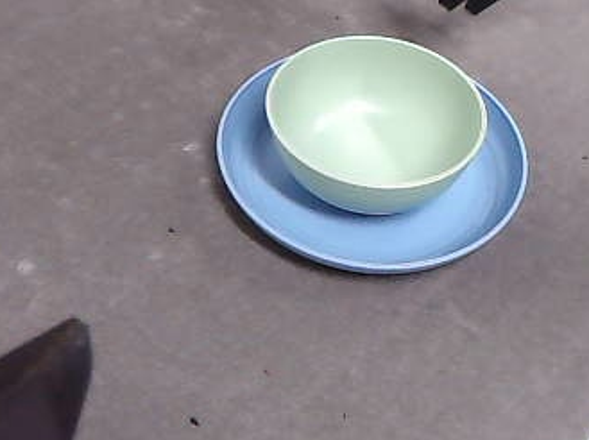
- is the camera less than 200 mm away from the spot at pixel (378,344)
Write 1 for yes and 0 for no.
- 0
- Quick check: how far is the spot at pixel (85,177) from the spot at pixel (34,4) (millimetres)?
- They're about 190 mm apart.
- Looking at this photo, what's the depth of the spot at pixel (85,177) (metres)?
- Its depth is about 0.527 m.
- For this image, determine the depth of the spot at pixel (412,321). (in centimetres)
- Somewhere near 46.7 cm.
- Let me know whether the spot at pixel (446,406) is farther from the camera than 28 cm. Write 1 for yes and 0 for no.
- 1
